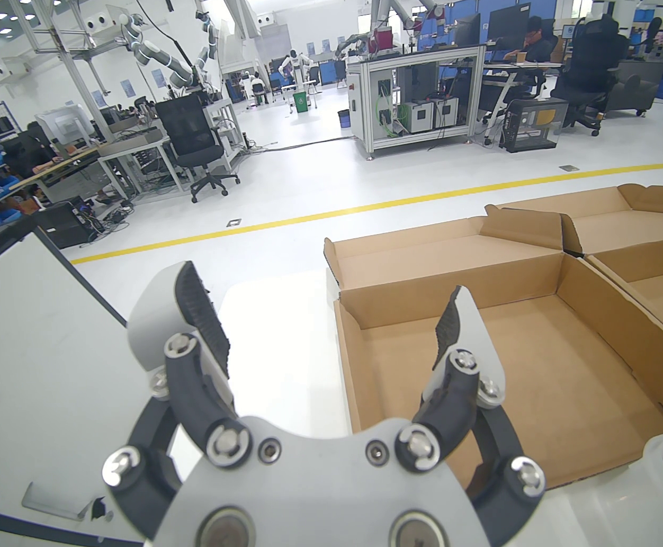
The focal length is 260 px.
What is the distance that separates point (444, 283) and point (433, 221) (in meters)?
1.636

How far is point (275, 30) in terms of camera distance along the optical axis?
5010 mm

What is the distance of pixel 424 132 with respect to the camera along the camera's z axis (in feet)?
9.499

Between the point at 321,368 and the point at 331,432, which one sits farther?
the point at 321,368

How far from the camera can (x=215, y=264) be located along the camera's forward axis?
6.108ft

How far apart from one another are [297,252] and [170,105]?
252.3 centimetres

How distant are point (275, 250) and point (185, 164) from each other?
1.848 metres

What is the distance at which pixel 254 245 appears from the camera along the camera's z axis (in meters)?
1.953

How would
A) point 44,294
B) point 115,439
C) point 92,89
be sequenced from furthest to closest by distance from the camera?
point 92,89 > point 115,439 > point 44,294

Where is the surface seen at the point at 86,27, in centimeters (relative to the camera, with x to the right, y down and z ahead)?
(-343.7, -345.8, 294.5)

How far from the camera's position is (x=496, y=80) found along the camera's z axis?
100.15 inches

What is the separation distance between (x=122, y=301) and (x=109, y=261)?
781mm

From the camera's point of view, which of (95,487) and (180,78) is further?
(180,78)

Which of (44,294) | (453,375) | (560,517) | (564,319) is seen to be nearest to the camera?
(453,375)

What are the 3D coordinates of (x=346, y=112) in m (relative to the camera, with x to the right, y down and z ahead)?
(0.262, -2.780, 4.314)

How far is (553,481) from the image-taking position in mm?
209

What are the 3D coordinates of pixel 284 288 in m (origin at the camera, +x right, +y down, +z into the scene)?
(-0.089, 0.029, 0.472)

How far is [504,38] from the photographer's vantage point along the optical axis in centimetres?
226.6

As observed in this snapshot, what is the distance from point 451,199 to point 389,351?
2010 mm

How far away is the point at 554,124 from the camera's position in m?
2.432

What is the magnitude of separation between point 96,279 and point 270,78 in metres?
6.126

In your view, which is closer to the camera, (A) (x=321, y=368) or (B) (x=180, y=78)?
(A) (x=321, y=368)

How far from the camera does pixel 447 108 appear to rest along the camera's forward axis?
2.686m
